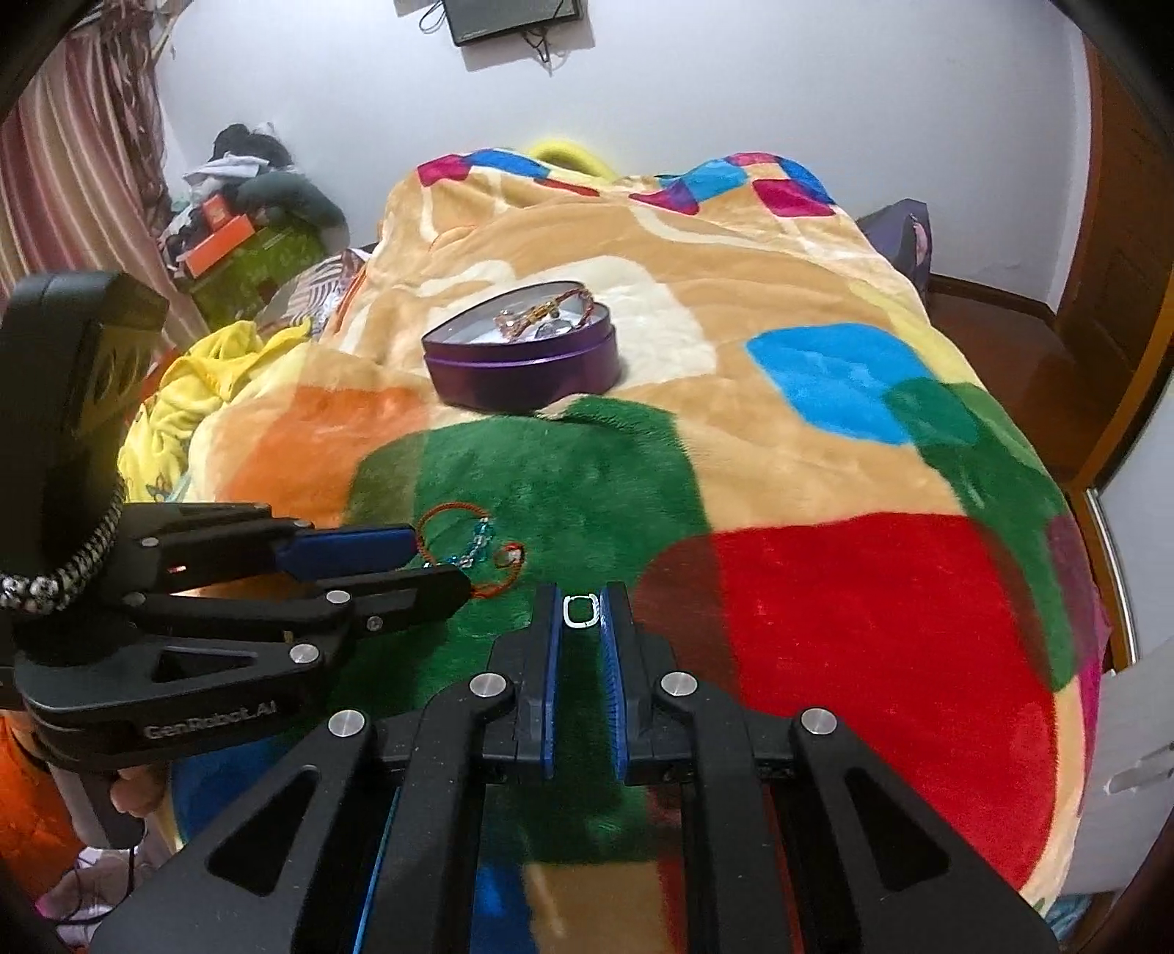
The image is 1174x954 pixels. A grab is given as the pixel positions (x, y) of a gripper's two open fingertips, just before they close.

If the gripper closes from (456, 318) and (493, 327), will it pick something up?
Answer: Yes

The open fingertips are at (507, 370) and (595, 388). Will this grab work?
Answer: No

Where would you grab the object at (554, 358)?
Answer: [[484, 392], [597, 294]]

